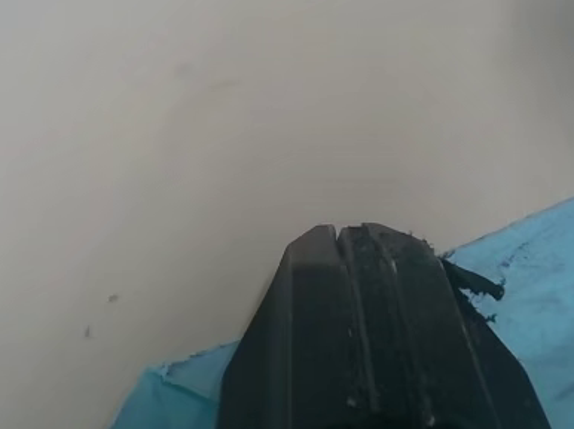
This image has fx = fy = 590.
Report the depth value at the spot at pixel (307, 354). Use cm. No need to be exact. 6 centimeters.
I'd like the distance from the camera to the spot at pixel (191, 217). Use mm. 102 millimeters.
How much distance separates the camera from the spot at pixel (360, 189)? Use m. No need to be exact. 0.11 meters.
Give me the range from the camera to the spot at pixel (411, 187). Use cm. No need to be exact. 11 centimeters.
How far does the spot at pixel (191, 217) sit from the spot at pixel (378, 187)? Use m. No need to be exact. 0.03 meters.
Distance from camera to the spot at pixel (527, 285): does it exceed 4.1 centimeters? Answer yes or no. Yes.
